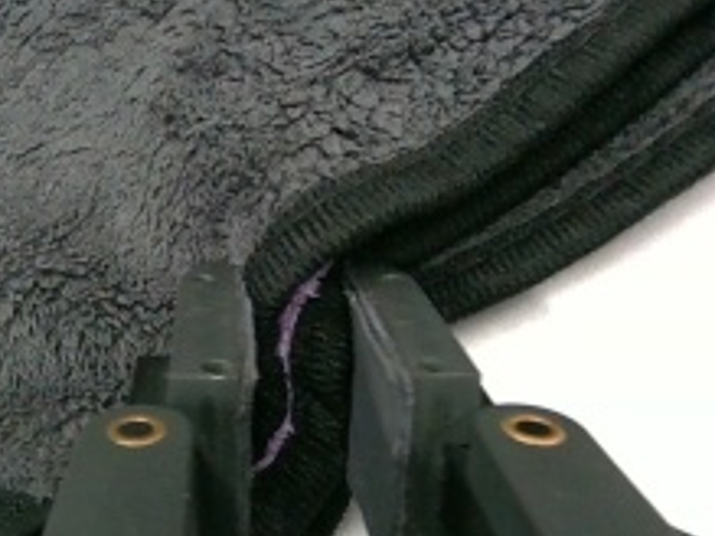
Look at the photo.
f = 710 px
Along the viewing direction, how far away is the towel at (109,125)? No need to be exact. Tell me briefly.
11 centimeters, roughly.
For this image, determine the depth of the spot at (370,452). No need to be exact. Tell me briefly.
Around 8 centimeters.
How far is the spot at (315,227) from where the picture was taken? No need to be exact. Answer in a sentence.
I'd estimate 9 centimeters.
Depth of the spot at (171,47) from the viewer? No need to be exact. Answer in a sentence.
The spot at (171,47) sits about 12 centimeters away.
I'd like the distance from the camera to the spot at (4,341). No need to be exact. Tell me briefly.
About 10 centimeters from the camera.
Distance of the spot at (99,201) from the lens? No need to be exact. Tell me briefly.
11 centimeters from the camera.
